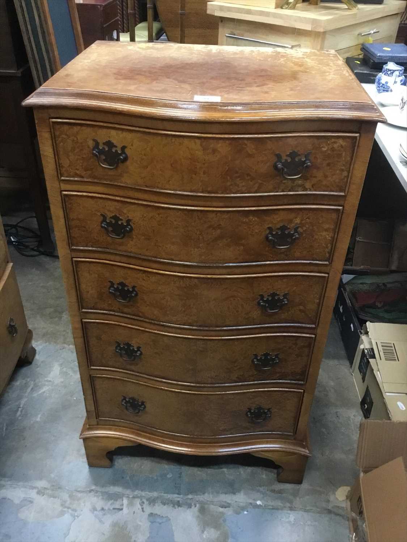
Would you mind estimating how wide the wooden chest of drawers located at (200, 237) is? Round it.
about 55cm

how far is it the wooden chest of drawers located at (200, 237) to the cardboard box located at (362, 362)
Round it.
about 76cm

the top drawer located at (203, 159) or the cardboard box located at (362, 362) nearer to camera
the top drawer

